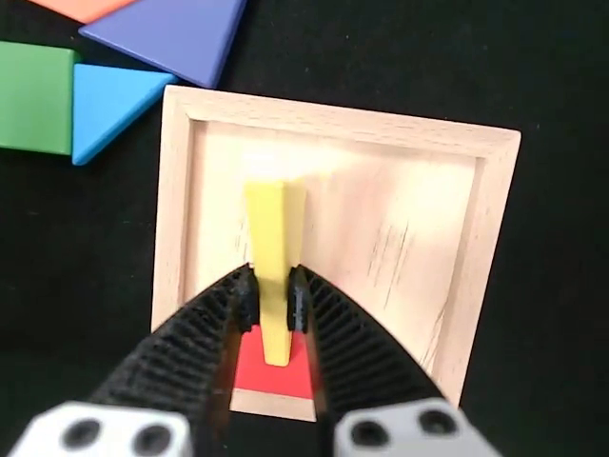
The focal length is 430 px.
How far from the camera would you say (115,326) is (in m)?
0.17

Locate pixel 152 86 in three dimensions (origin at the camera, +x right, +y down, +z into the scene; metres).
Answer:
(-0.052, -0.048, 0.154)

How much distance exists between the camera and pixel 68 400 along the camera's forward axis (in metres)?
0.18

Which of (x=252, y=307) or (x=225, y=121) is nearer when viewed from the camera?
(x=252, y=307)

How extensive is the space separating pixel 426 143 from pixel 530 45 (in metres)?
0.05

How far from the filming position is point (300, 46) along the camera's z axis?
15.2 cm

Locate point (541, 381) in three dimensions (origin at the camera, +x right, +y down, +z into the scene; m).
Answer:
(0.098, 0.064, 0.175)

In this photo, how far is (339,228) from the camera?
0.16 metres

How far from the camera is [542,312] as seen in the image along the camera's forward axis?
0.556 ft

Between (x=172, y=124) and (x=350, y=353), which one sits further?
(x=172, y=124)

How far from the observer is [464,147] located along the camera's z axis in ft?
0.51

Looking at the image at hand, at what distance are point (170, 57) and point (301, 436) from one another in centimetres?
15.7

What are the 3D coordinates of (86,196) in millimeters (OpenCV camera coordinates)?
(-80, -9, 163)

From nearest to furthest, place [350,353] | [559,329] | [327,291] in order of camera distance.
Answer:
[350,353], [327,291], [559,329]

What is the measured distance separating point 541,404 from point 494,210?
0.278 feet

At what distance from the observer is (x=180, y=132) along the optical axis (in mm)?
156

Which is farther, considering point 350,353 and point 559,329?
point 559,329

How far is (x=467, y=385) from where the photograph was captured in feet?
0.58

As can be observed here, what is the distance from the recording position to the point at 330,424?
0.08 meters

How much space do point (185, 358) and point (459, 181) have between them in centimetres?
11.5

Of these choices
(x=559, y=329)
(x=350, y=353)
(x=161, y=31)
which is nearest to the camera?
(x=350, y=353)

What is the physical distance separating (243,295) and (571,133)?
130 millimetres

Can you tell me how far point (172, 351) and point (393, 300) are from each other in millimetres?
98
